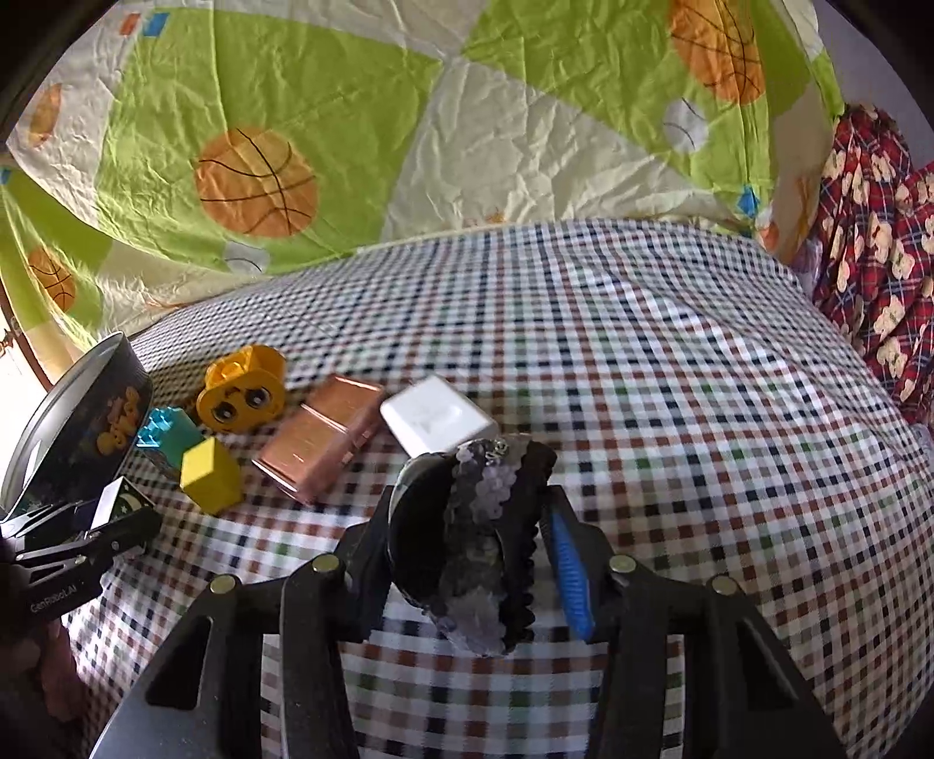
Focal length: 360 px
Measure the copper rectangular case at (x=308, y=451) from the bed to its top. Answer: 1.7cm
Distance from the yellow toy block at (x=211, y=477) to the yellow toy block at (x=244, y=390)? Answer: 5.9cm
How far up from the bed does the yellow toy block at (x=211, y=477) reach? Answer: 2.8cm
